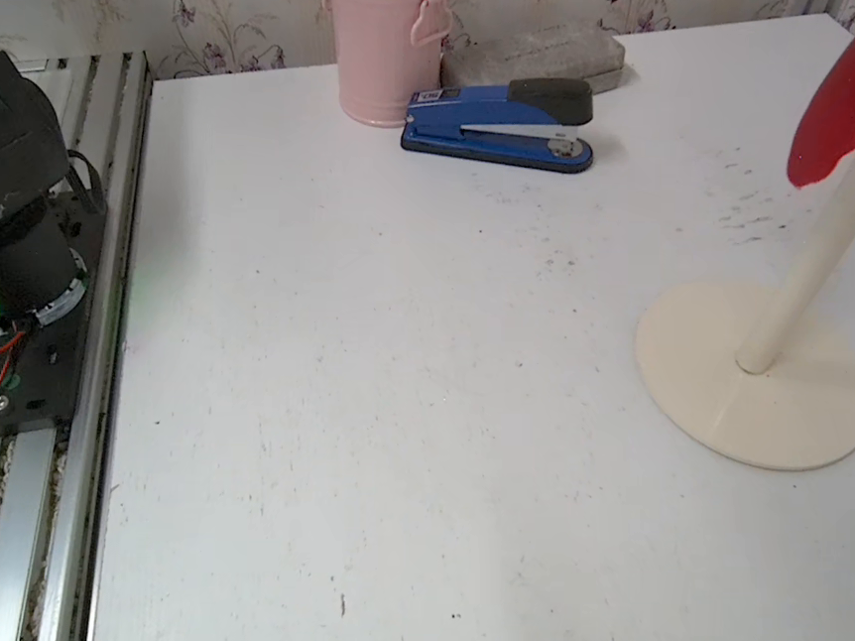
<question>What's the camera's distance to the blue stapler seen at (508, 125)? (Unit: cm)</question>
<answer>It's about 54.2 centimeters away.</answer>
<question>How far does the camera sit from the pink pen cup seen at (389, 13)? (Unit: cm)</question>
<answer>Depth: 50.7 centimeters.</answer>
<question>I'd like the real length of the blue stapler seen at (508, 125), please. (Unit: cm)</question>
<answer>Maybe 13.7 centimeters.</answer>
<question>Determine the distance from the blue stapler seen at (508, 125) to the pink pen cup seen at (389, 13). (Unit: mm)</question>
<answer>Roughly 123 millimeters in a straight line.</answer>
